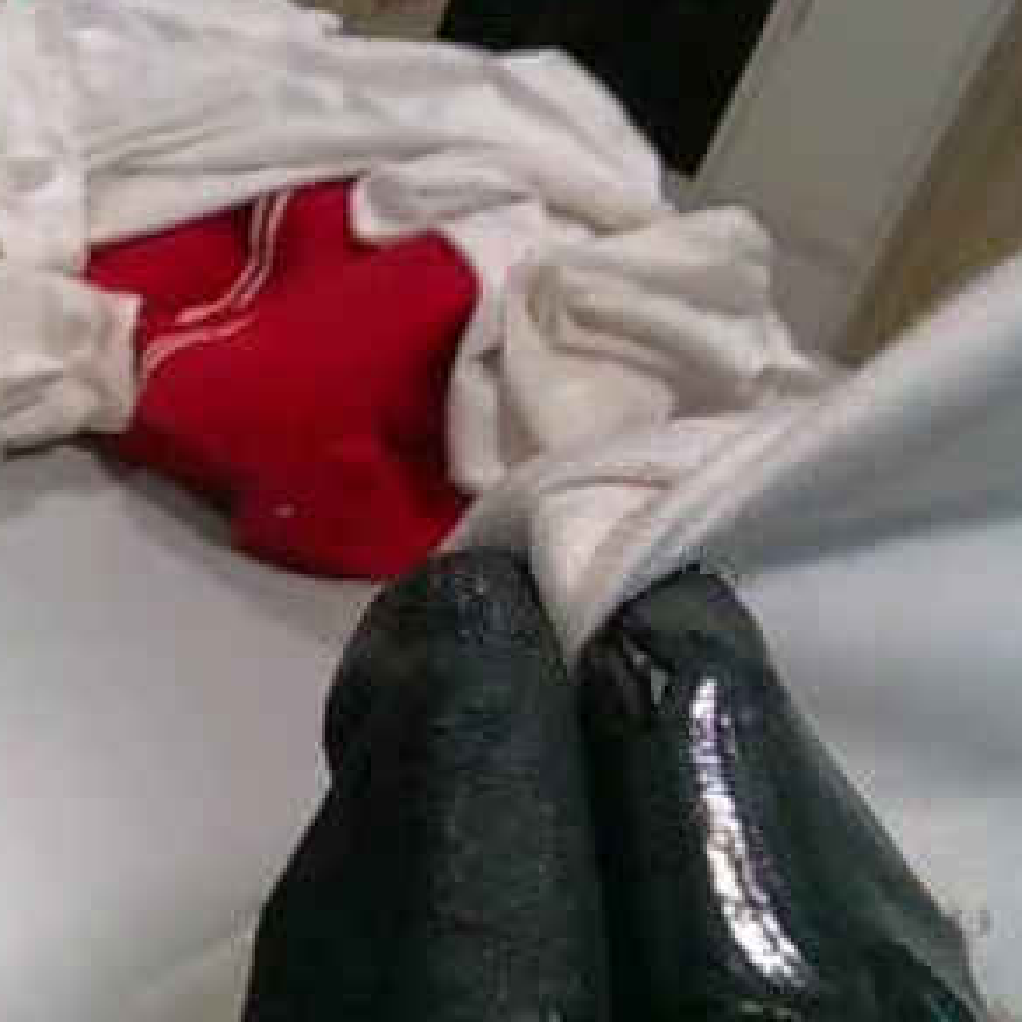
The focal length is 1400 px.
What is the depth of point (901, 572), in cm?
10.5
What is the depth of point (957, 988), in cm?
6.1
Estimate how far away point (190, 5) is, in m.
0.527
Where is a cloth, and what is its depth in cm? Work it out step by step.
Location: (299, 344)
Endpoints: (138, 381), (446, 381)
Apparent span = 446 - 138 = 308 px
Real span ~ 7.8 cm
Distance = focal length * real span / apparent span = 1400 * 7.8 / 308 = 35.5 cm
